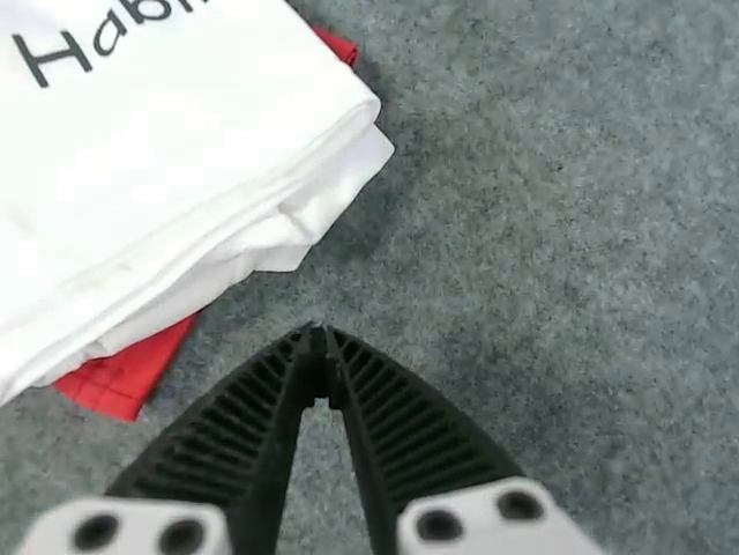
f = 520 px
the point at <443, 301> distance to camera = 18.2 cm
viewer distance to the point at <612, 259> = 18.9 cm
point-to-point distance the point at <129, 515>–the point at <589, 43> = 21.0 cm
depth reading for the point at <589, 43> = 19.9 cm
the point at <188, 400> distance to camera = 16.9 cm
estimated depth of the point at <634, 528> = 17.2 cm
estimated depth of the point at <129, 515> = 7.4 cm
